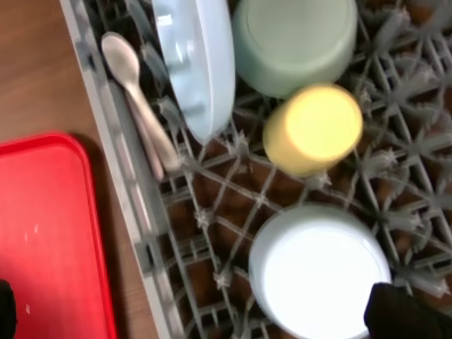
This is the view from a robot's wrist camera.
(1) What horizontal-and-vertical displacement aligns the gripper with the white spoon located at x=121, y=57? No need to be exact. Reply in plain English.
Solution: Pointing the fingers straight at the white spoon located at x=121, y=57 calls for a shift of 7 cm to the left and 1 cm up.
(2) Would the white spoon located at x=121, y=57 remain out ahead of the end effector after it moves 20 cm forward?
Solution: Yes
